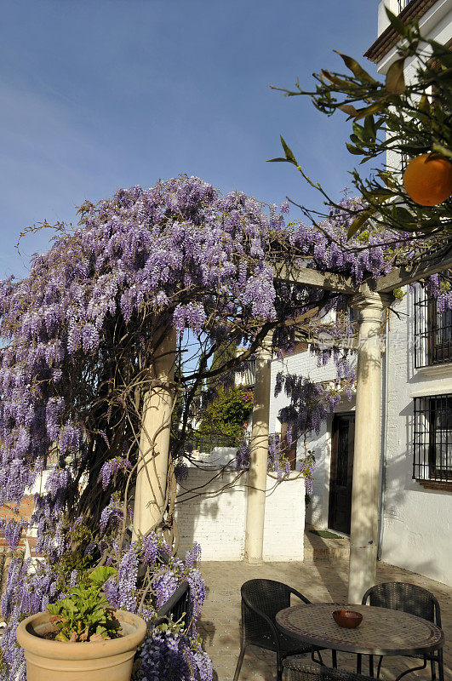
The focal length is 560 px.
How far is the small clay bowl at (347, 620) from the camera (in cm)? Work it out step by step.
Edges: (332, 615), (362, 618)
Actual span ≈ 17.5 cm
Span in pixels = √((362 - 332)² + (618 - 615)²) = 30 px
Distance from the camera = focal length · actual span / span in pixels = 560 · 17.5 / 30 = 326.7 cm
